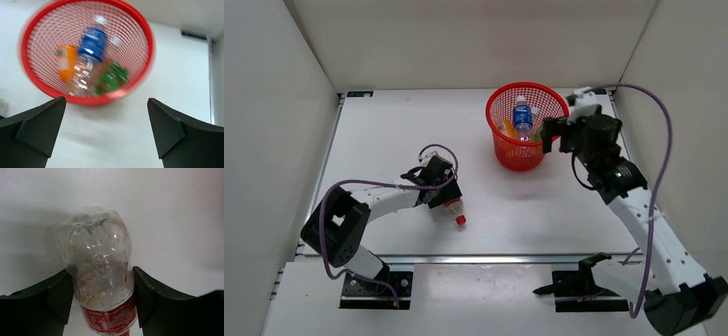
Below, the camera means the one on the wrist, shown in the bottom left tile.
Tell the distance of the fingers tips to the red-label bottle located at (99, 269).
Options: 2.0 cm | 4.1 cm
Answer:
4.1 cm
